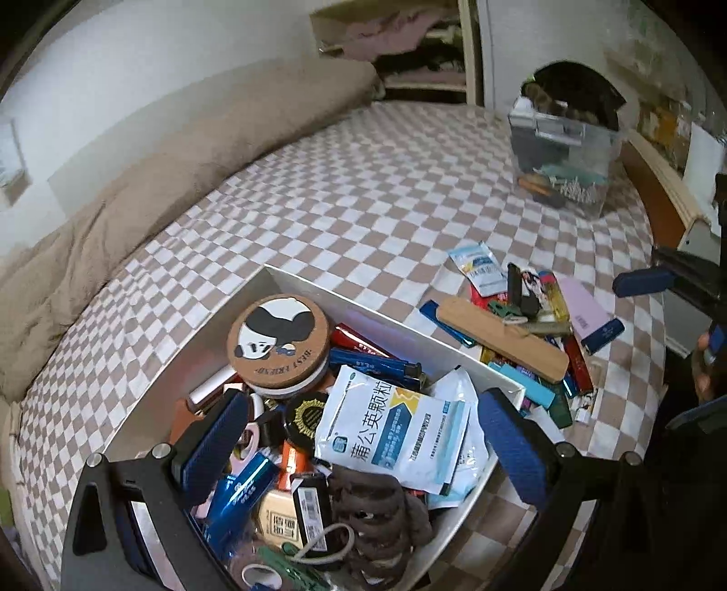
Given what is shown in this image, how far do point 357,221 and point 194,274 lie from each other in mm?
333

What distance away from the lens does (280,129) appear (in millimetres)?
771

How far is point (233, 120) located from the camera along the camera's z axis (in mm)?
685

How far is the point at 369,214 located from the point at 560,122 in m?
0.400

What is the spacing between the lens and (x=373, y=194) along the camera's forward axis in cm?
53.1

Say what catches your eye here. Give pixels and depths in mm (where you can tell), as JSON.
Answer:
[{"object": "loose sachet", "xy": [482, 268], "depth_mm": 344}, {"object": "white box", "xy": [386, 314]}, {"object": "panda-lid tin", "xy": [277, 337], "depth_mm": 239}, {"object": "white-and-blue sachet", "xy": [395, 423], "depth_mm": 168}, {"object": "clear plastic bin", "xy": [564, 155]}, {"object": "beige blanket", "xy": [182, 159], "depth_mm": 631}]

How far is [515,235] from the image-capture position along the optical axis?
39.6 cm

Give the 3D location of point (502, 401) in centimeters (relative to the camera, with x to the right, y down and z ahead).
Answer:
(5.4, 3.4, 9.3)

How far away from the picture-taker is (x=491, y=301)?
31.3 centimetres

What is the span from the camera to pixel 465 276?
36.0 cm

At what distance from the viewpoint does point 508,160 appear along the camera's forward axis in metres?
0.570

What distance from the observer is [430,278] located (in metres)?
0.370

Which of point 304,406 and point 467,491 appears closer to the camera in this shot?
point 467,491

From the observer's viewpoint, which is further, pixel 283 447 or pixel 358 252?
pixel 358 252

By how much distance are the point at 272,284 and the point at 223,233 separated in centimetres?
37.3

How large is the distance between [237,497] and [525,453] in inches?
7.19

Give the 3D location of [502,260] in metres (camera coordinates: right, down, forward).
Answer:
(0.208, -0.074, 0.367)

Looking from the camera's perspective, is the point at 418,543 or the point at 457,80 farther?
the point at 457,80
